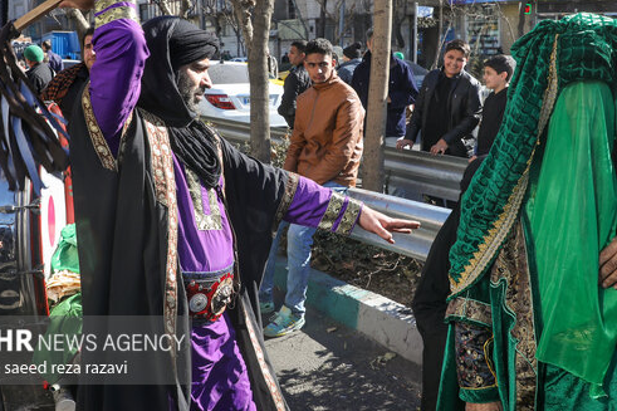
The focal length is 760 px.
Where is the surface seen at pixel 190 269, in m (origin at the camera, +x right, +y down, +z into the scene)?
(-0.38, 0.21, 2.44)

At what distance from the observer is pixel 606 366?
2036 millimetres

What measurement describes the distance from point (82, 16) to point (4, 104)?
9.84m

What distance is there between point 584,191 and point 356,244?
3929 millimetres

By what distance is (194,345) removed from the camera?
8.09ft

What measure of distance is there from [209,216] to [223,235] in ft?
0.28

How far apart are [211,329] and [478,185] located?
988 mm

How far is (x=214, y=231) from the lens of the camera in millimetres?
2532

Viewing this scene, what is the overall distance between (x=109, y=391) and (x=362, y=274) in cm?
351

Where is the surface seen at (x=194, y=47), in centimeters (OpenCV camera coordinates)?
(-38, -52, 250)

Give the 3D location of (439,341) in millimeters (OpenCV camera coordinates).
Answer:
(434, 451, 2526)

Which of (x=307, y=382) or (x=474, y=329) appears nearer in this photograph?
(x=474, y=329)

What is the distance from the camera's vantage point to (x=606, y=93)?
2048 millimetres

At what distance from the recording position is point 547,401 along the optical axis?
2.20 metres

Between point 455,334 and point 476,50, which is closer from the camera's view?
point 455,334

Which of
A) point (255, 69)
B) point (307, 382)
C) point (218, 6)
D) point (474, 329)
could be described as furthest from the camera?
point (218, 6)

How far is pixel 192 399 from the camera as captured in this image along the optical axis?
246 centimetres

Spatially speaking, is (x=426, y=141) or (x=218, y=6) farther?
(x=218, y=6)

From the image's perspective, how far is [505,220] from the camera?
86.2 inches

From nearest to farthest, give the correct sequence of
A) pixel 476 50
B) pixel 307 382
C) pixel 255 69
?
pixel 307 382 → pixel 255 69 → pixel 476 50

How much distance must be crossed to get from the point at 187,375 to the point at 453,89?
17.4ft

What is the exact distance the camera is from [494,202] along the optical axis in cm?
217

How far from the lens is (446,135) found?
23.3 ft
